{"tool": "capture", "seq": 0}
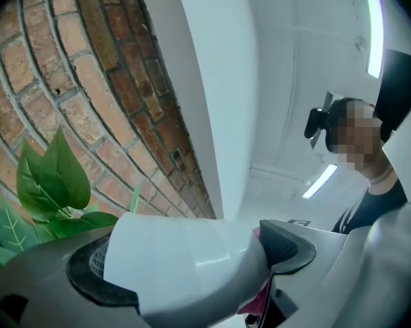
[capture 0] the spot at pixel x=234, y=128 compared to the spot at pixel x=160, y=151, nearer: spot at pixel x=160, y=151
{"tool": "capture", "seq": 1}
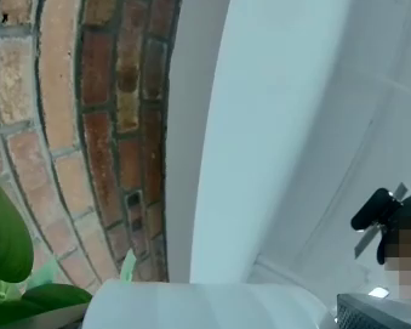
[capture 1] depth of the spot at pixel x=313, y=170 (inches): 69.2
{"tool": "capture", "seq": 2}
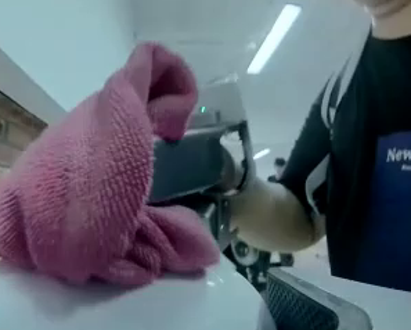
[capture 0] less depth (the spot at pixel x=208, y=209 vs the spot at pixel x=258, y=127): spot at pixel x=208, y=209
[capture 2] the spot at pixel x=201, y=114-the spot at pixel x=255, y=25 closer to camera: spot at pixel x=201, y=114
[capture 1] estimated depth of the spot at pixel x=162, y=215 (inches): 21.1
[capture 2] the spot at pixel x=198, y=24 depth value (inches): 88.2
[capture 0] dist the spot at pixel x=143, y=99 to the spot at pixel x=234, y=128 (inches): 18.2
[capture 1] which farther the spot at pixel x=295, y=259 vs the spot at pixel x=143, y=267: spot at pixel x=295, y=259
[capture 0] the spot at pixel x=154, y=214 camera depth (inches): 15.5
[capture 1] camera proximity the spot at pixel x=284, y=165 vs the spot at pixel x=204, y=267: spot at pixel x=204, y=267
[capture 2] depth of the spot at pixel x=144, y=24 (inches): 80.7
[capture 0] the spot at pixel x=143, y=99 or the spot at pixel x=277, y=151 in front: spot at pixel x=143, y=99
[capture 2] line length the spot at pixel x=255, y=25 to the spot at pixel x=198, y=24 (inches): 26.0
